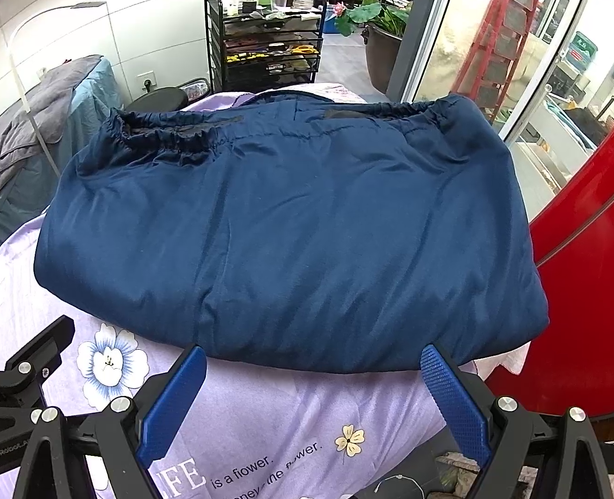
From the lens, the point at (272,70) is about 851 mm away.
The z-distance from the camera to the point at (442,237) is 219 mm.
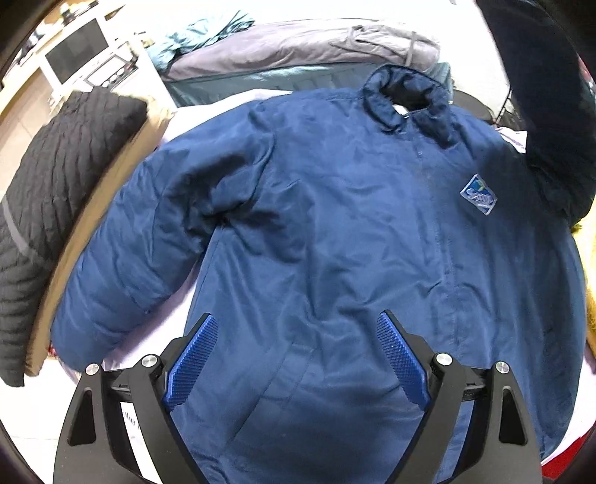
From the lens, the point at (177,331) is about 260 mm away.
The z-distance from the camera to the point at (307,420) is 171 mm.
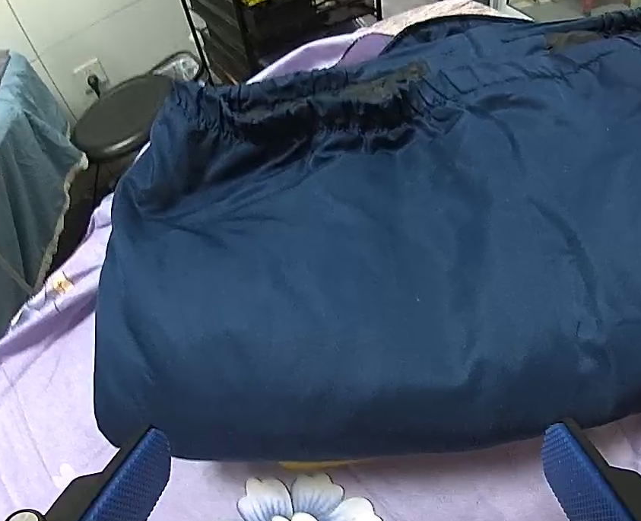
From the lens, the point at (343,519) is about 319 mm away.
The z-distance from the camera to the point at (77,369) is 445 mm.
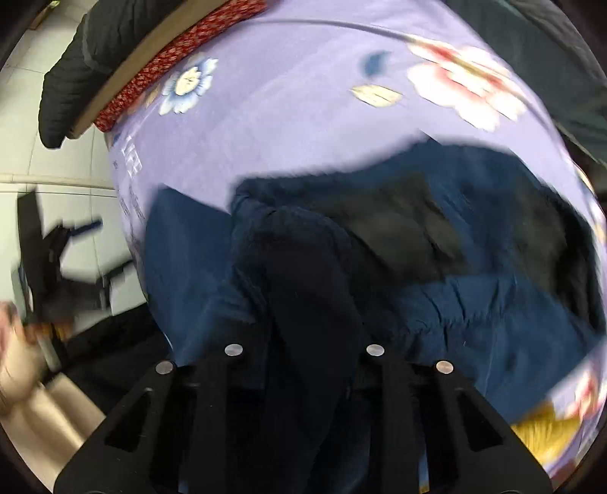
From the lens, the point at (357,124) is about 229 mm away.
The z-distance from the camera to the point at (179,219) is 261 mm.
